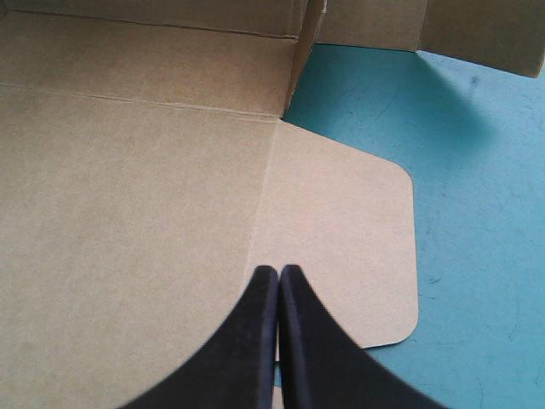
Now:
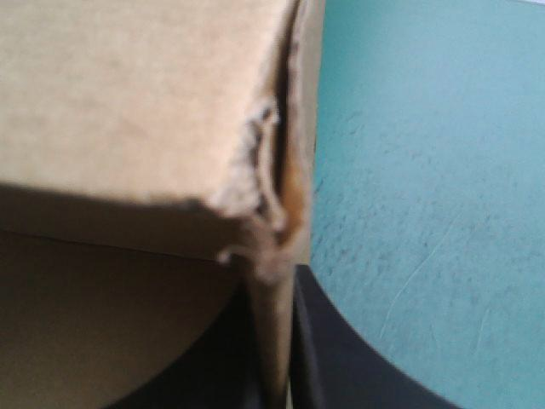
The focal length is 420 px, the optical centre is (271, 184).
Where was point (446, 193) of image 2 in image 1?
out of view
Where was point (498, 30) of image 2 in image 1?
out of view
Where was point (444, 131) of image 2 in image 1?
out of view
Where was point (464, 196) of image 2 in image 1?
out of view
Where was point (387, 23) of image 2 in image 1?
out of view
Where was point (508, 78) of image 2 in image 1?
out of view
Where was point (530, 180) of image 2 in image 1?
out of view
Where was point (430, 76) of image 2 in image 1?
out of view
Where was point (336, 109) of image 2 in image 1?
out of view
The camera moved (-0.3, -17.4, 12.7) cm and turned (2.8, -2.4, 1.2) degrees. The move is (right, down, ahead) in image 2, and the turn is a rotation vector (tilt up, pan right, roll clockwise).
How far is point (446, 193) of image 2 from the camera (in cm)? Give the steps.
Match in image 1: out of view, so can't triangulate
Depth by eye ≈ 29.5 cm
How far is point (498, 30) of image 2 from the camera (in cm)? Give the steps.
Match in image 1: out of view, so can't triangulate
Depth by eye ≈ 40.9 cm
